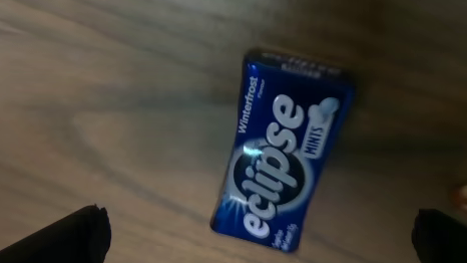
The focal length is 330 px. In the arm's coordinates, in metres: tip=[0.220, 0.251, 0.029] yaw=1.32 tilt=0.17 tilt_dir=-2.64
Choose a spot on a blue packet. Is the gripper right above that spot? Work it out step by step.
Blue packet: at (297, 91)
Where the gripper would land: (276, 156)
Error right in the picture ≈ 0.006 m
Error up in the picture ≈ 0.027 m
Picture right, in the arm's axes = (cos(yaw), sin(yaw)) = (cos(1.32), sin(1.32)) = (0.248, 0.969)
Picture up, in the arm's axes = (-sin(yaw), cos(yaw)) = (-0.969, 0.248)
Move = error right × picture right + error up × picture up = 0.006 × (0.248, 0.969) + 0.027 × (-0.969, 0.248) = (-0.025, 0.013) m
Target = tip + move = (0.220, 0.251) + (-0.025, 0.013) = (0.195, 0.264) m
Distance to move = √((-0.025)² + 0.013²) = 0.028 m
Lined up (within 0.02 m)? 0.028 ≥ 0.02, so no
